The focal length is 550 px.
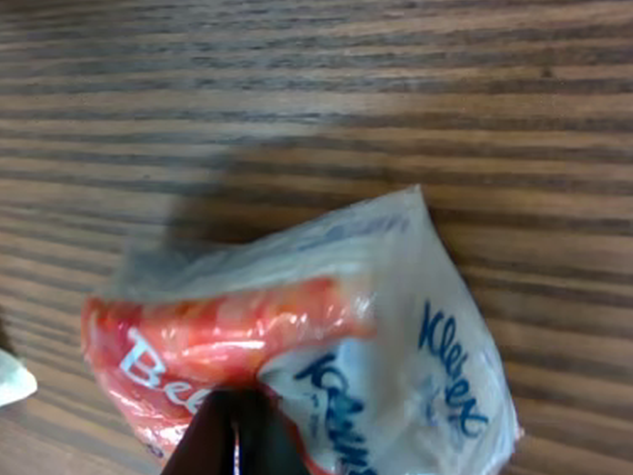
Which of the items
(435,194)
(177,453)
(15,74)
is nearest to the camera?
(177,453)

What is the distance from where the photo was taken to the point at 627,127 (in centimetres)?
7.5

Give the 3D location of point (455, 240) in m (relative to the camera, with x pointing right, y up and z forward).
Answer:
(0.022, 0.000, 0.093)

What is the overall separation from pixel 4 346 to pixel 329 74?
0.528 feet

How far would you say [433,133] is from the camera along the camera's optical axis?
0.085 metres

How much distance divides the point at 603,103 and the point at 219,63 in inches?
2.23

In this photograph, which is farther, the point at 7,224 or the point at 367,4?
the point at 7,224

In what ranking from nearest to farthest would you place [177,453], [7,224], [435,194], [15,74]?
1. [177,453]
2. [435,194]
3. [15,74]
4. [7,224]

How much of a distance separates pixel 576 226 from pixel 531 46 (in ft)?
0.089

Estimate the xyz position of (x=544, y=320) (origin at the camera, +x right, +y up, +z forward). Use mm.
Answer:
(36, -13, 95)

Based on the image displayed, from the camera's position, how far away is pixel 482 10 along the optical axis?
0.073 metres

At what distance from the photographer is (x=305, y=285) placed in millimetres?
80

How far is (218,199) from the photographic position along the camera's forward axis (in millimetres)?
107

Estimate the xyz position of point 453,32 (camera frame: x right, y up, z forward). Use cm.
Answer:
(1.8, 2.8, 7.6)

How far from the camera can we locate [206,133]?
0.100 meters

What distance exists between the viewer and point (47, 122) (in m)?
0.114

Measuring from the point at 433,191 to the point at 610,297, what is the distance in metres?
0.030

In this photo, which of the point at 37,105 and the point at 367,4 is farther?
the point at 37,105

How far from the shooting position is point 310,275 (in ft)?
0.265

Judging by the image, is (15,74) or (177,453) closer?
(177,453)

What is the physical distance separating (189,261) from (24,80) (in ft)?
0.183

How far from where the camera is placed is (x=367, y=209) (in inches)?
3.59
